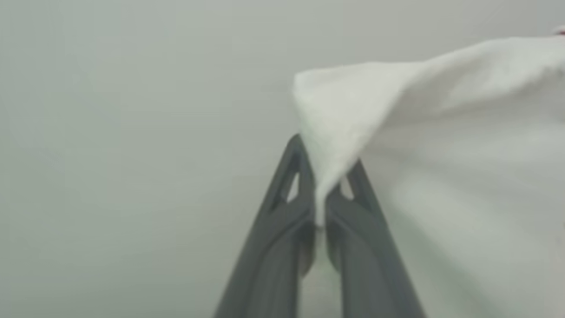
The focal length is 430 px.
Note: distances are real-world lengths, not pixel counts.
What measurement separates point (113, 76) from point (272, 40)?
0.499 feet

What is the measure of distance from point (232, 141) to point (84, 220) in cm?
17.4

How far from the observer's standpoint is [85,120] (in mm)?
428

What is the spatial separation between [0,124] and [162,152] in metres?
0.149

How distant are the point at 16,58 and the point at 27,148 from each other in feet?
0.285

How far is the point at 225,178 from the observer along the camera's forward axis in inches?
18.09

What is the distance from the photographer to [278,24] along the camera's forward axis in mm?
401

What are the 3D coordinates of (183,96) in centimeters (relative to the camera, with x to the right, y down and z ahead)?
(-9.5, -6.1, 42.3)

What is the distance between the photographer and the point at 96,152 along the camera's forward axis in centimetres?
44.2

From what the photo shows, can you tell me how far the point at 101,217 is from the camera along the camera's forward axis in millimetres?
473

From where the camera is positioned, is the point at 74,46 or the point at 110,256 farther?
the point at 110,256

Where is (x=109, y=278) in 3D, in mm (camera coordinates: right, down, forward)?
(-188, 130, 507)

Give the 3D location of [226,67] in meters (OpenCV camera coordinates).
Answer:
(-0.054, -0.089, 0.414)

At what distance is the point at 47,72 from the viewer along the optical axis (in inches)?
16.12

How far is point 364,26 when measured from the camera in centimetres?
40.6

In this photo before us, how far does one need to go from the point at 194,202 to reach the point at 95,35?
190 mm

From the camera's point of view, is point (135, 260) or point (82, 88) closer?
point (82, 88)

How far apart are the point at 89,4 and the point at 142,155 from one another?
0.148m

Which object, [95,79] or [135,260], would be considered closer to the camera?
[95,79]

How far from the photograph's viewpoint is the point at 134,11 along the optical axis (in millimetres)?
391

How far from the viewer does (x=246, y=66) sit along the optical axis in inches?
16.32
